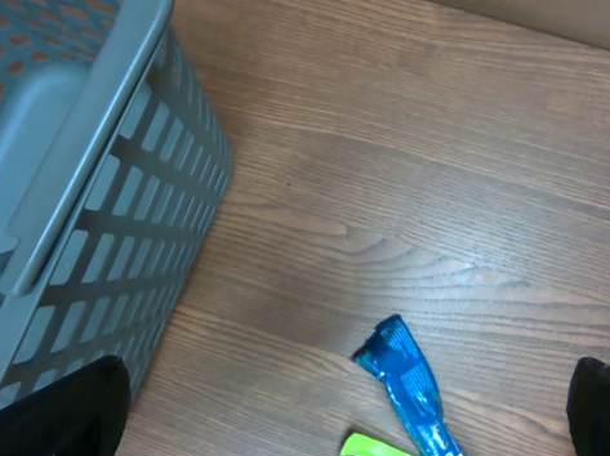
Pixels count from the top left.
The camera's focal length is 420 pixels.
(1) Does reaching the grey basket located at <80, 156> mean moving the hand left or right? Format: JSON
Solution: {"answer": "left"}
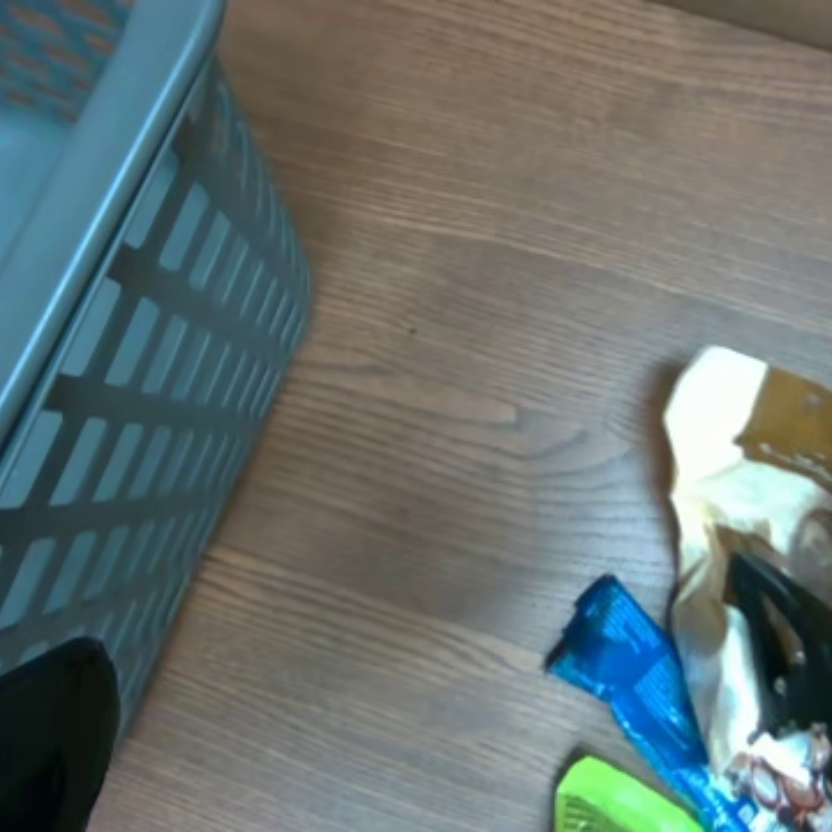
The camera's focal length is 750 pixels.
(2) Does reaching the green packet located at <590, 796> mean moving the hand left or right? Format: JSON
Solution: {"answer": "right"}
